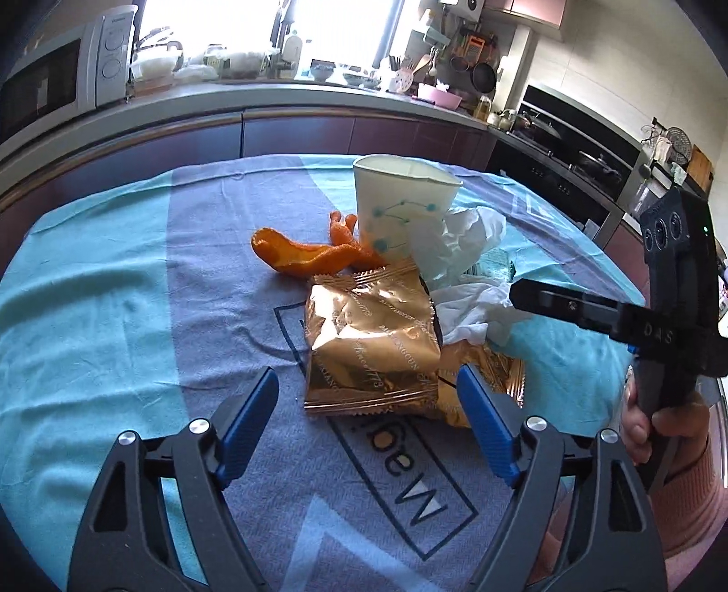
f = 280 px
Input: Does a 8 cm opening suffice to grasp the gold foil wrapper at (370,323) across its width?
Output: yes
Input: Let me know the depth of the white paper cup. (in centimeters) Leave out the unit.
Output: 17.6
